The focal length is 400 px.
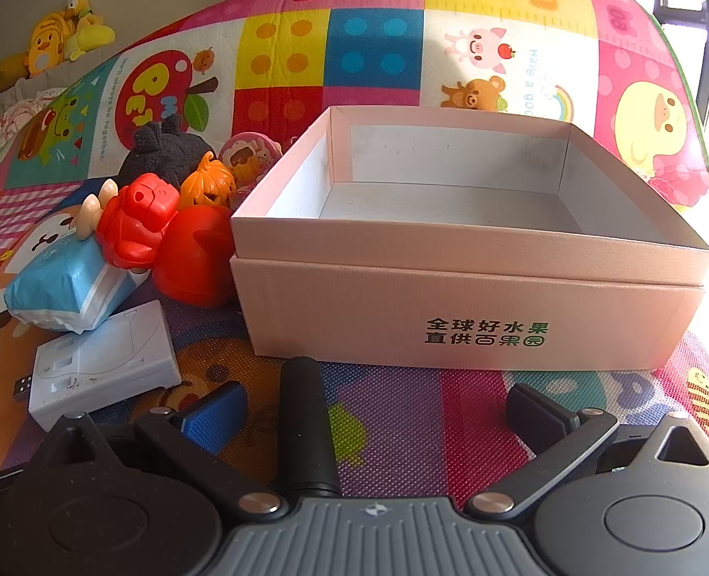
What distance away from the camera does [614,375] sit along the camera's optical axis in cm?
14.9

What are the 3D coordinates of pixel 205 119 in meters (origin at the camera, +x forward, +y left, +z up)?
(0.389, 0.167, 0.186)

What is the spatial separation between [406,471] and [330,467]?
43mm

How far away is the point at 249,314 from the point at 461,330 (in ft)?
0.270

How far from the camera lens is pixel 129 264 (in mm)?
166

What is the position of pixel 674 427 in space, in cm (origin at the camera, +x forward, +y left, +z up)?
(6.6, -7.4, -3.3)

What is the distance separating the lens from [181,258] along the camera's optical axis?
0.558 ft

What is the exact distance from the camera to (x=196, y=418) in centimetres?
9.7

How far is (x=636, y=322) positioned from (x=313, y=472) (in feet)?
0.426

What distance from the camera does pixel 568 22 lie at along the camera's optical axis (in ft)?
1.045

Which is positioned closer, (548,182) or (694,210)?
(548,182)

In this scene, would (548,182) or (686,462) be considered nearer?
(686,462)

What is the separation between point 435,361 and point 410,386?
15 mm

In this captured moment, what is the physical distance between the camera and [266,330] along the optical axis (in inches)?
6.18

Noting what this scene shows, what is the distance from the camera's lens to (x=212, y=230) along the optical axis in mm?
174

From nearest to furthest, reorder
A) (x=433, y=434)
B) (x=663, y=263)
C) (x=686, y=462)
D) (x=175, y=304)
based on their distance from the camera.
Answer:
(x=686, y=462) → (x=663, y=263) → (x=433, y=434) → (x=175, y=304)

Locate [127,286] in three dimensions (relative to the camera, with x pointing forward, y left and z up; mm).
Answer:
(185, 120, 1)

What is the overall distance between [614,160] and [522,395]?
0.159m

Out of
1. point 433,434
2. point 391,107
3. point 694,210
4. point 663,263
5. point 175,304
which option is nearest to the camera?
point 663,263

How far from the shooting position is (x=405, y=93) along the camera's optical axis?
366 millimetres

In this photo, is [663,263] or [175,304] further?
[175,304]

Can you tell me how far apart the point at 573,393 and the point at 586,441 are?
0.289 ft

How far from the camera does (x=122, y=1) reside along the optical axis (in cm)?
94.3
